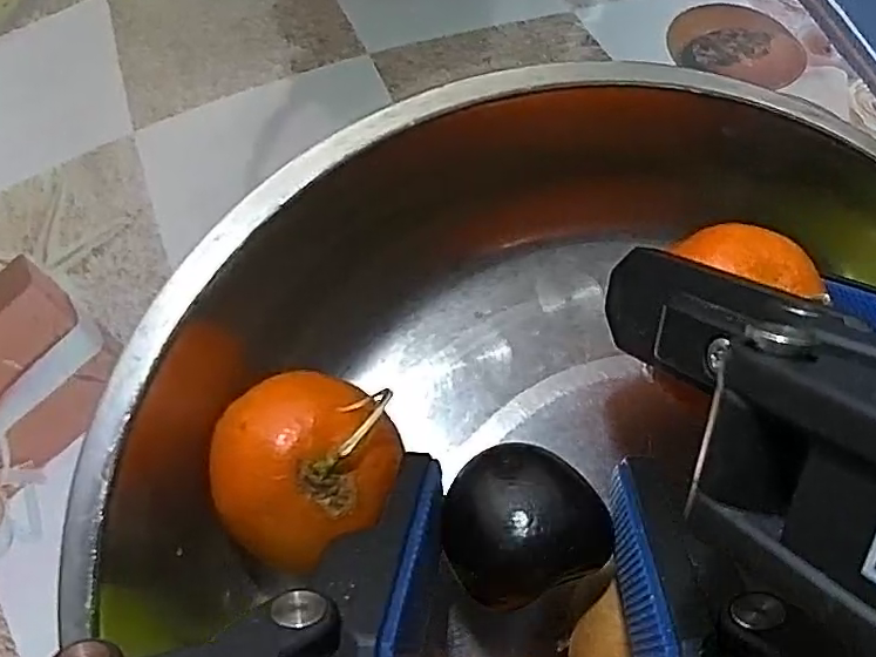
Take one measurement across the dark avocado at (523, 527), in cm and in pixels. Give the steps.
Physical size ≈ 2.7 cm
Edge pixels: (486, 448), (553, 589)
Size in pixels = √((553 − 486)² + (589 − 448)²) = 156 px
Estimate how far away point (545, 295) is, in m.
0.167
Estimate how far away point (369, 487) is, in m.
0.117
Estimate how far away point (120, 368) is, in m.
0.112
